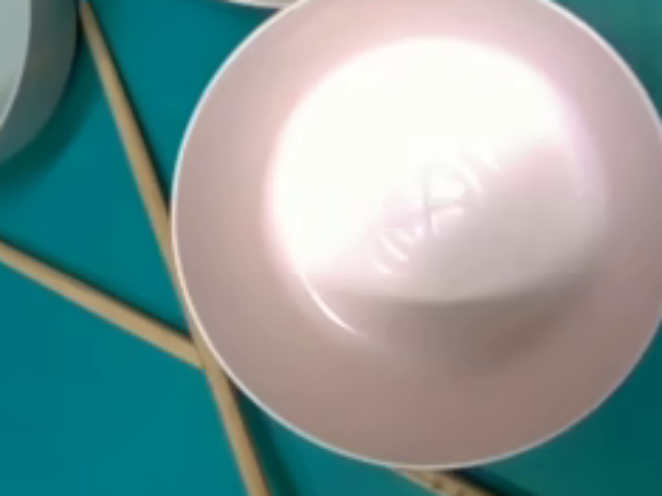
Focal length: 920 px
[request] what depth is the point at x=243, y=147 at
[reply] 25.1 cm.
[request] What's the distance from my viewpoint to the point at x=547, y=362?
[reply] 24.5 cm.
[request] Has the point at x=178, y=69 got more than 10 cm of space between it and the camera?
[reply] Yes.
[request] In this picture, how far from the camera is the point at x=221, y=198?
[reply] 25.0 cm.
[request] Kindly provide the distance between the point at x=243, y=147 and the point at x=547, y=362.
[reply] 9.6 cm.
[request] Not the pixel distance, the real one: how far is the point at x=150, y=466 from the point at x=178, y=69?
[reply] 13.2 cm.
